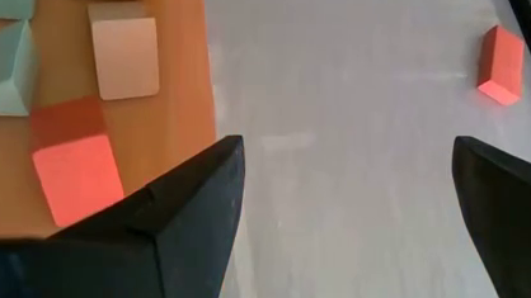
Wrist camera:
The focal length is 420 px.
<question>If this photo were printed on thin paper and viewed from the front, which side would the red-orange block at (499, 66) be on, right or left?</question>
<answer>Right.</answer>
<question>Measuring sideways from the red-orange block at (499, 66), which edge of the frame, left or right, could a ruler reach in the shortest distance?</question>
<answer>Right.</answer>
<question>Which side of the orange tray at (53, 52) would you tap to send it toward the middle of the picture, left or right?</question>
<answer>Left.</answer>
